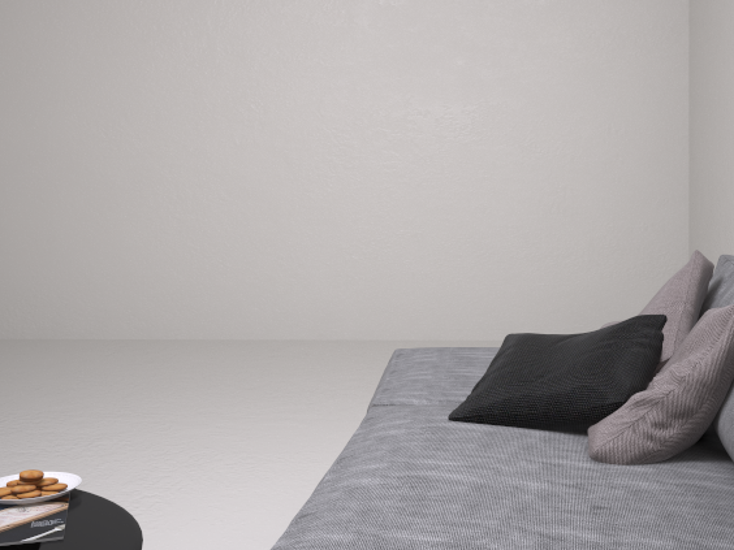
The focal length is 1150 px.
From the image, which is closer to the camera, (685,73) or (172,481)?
(172,481)

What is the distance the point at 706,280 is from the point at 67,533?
1.56 metres

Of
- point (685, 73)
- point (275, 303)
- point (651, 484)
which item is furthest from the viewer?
point (275, 303)

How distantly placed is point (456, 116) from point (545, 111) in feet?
1.62

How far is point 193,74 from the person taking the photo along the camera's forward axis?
6491 mm

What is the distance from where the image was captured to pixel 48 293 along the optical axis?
266 inches

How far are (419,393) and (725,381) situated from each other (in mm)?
876

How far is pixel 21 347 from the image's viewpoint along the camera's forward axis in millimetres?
6507

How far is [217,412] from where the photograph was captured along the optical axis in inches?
188

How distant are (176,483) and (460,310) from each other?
9.39ft

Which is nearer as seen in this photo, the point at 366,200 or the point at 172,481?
the point at 172,481

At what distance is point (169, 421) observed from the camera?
463cm

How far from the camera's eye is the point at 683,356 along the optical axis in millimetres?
2177

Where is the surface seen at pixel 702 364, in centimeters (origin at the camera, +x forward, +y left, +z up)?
(210, -62, -17)

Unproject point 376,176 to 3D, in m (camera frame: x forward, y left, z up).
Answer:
(6.38, -0.05, 0.55)

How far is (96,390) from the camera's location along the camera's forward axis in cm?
528

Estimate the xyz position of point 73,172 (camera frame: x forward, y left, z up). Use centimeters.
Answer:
(666, 163, 58)

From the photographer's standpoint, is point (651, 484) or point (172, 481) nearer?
point (651, 484)

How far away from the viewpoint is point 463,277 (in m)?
6.36

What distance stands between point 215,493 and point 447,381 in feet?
3.66

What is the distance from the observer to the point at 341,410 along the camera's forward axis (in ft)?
15.6

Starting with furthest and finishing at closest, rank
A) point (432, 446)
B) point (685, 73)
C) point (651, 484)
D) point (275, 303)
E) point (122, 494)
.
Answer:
1. point (275, 303)
2. point (685, 73)
3. point (122, 494)
4. point (432, 446)
5. point (651, 484)

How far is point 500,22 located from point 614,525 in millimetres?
4736
